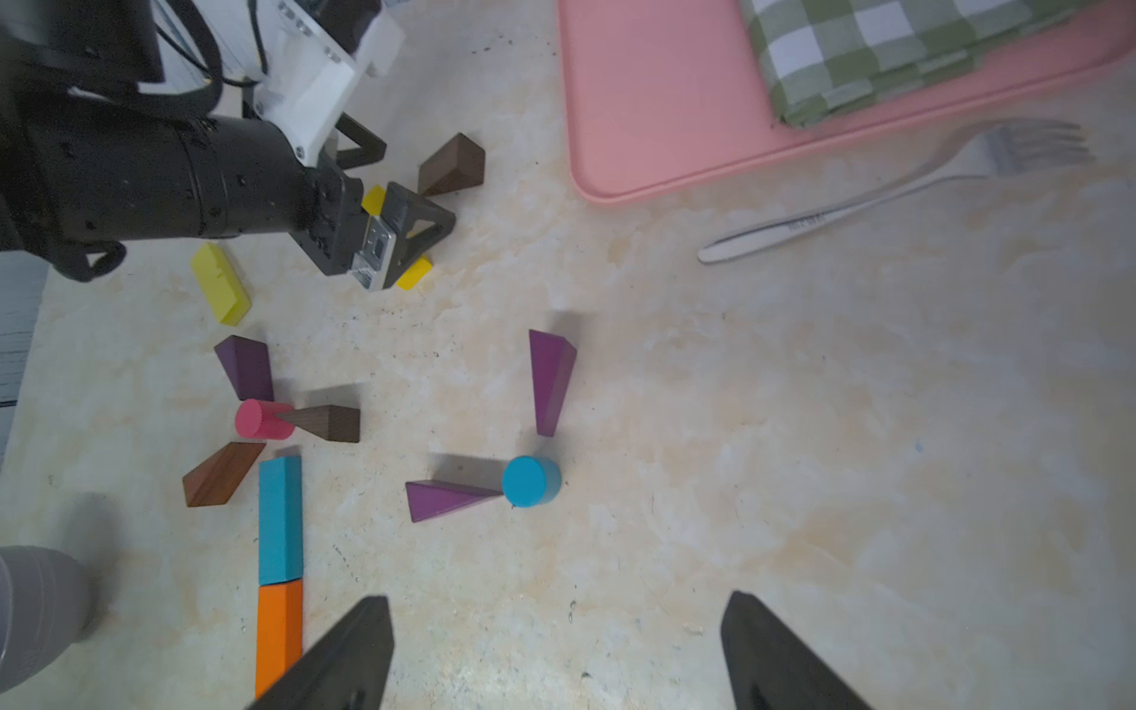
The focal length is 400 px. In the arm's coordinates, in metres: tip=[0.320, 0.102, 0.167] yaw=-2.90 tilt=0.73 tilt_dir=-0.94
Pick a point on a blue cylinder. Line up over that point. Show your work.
Blue cylinder: at (530, 481)
Going straight down, the gripper lands at: (645, 520)
Gap right in the picture ≈ -0.063 m
Gap up in the picture ≈ 0.021 m
Picture right, in the arm's axes = (cos(yaw), sin(yaw)) = (cos(-2.90), sin(-2.90)) = (-0.971, -0.239)
Picture up, in the arm's axes = (-sin(yaw), cos(yaw)) = (0.239, -0.971)
Move = gap right × picture right + gap up × picture up = -0.063 × (-0.971, -0.239) + 0.021 × (0.239, -0.971) = (0.066, -0.005) m
Target = tip + move = (0.320, 0.102) + (0.066, -0.005) = (0.386, 0.097) m
Distance to move = √(0.066² + (-0.005)²) = 0.066 m
Lined up already (within 0.02 m)? 0.066 ≥ 0.02, so no
